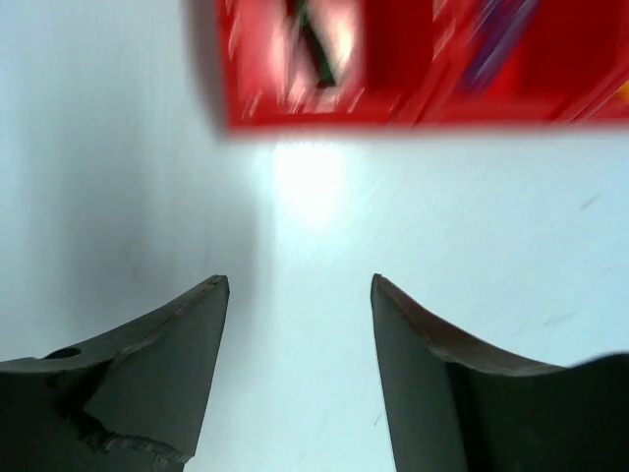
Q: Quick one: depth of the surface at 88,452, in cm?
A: About 6.4 cm from the camera.
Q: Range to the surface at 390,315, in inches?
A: 4.5 in.
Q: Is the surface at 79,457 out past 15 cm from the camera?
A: no
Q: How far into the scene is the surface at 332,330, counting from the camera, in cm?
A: The depth is 31.1 cm.
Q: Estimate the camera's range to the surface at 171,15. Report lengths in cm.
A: It's roughly 24.1 cm from the lens.
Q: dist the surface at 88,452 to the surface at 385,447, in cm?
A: Somewhere around 33.7 cm.
